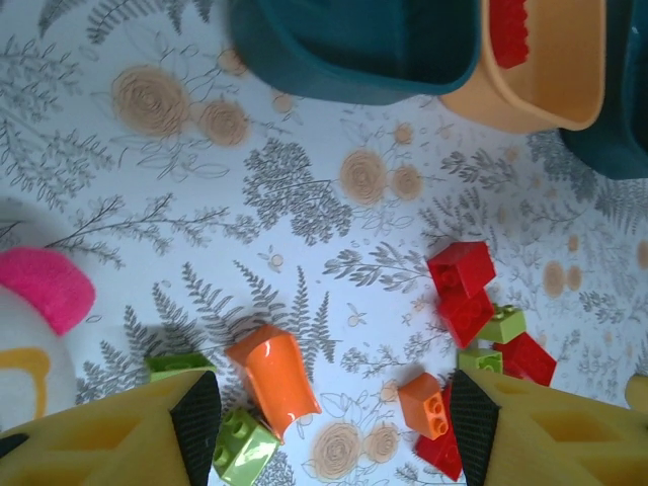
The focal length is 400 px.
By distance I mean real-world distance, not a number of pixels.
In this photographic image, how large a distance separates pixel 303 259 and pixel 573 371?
356 mm

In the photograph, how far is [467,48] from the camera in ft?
0.86

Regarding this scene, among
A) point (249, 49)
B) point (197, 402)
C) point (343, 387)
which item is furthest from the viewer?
point (343, 387)

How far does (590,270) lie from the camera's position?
1.489ft

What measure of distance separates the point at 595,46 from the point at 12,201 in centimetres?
45.0

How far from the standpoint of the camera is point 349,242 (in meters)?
0.28

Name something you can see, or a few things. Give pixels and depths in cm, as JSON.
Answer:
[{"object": "red lego", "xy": [509, 30], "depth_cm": 35.0}]

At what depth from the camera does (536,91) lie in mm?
387

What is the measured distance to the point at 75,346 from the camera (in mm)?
197

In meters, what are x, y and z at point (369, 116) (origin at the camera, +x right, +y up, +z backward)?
(0.031, 0.095, -0.295)

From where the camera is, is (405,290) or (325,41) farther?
(405,290)

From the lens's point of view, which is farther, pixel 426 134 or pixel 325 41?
pixel 426 134

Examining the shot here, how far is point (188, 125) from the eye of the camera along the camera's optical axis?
0.23 meters

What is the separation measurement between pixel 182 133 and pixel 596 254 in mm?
472

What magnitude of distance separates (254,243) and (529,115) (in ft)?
0.75

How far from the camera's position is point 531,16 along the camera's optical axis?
0.39 m

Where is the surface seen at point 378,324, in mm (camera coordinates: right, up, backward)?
(38, -60, -294)

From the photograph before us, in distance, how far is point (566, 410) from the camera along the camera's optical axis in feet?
0.23
